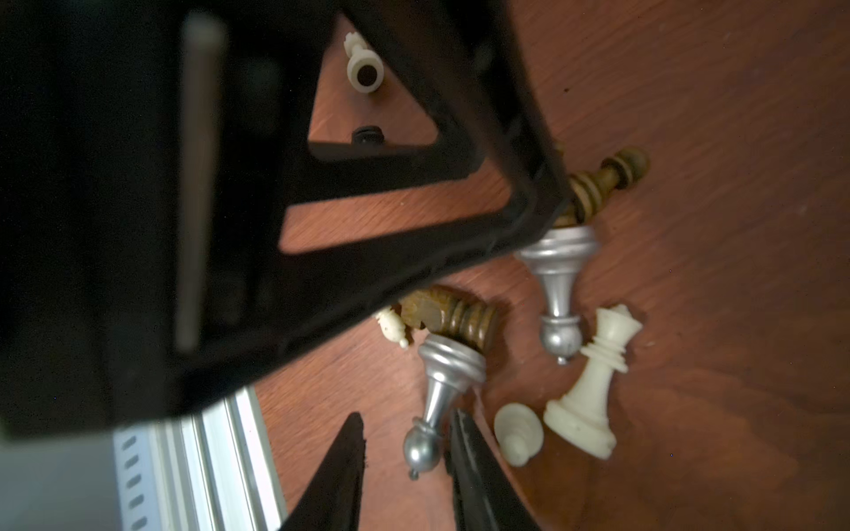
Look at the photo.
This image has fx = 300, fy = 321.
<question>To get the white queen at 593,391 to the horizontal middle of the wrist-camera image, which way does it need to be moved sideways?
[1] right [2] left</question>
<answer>2</answer>
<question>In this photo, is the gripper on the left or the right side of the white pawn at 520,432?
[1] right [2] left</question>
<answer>2</answer>
